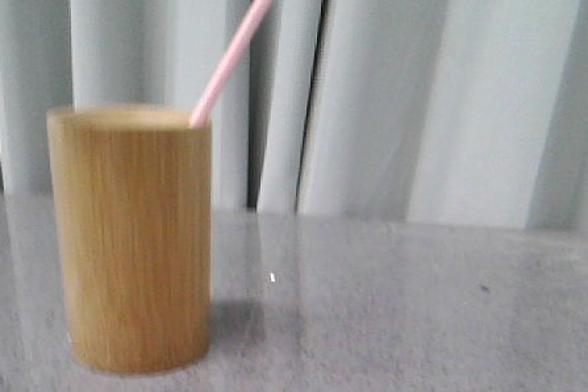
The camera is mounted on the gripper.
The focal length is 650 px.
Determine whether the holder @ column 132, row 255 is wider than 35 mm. Yes.
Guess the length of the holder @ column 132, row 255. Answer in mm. 150
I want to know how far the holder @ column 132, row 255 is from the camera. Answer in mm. 320
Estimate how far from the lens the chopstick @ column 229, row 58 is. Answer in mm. 335
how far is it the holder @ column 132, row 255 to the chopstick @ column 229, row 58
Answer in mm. 114
